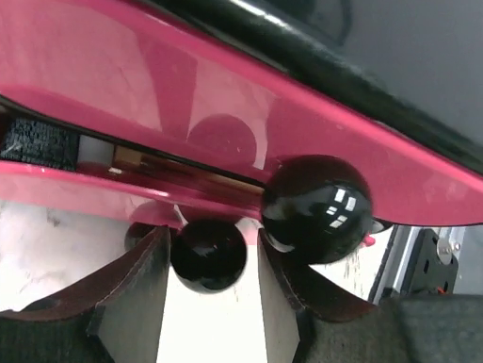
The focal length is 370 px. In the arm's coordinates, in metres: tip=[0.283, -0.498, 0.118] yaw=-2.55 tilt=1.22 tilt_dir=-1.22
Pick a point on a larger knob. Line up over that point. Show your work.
Larger knob: at (316, 208)
Where the gripper would land: (213, 236)
Offset right in the picture ~ -0.006 m, ignoring height (the point only appears right of the landing spot because of the viewpoint)
Offset up in the picture ~ -0.001 m
Picture right, in the arm's axes = (cos(yaw), sin(yaw)) = (cos(-2.55), sin(-2.55)) = (-0.830, -0.558)
Picture up, in the arm's axes = (-sin(yaw), cos(yaw)) = (0.558, -0.830)
Move = offset right * picture right + offset up * picture up = -0.006 * (-0.830, -0.558) + (-0.001) * (0.558, -0.830) = (0.004, 0.004) m
Goal = tip + move = (0.283, -0.498) + (0.004, 0.004) = (0.287, -0.494) m
Length of the move = sqrt(0.004**2 + 0.004**2) = 0.006 m
Already lined up (within 0.02 m)? 0.006 < 0.02, so yes
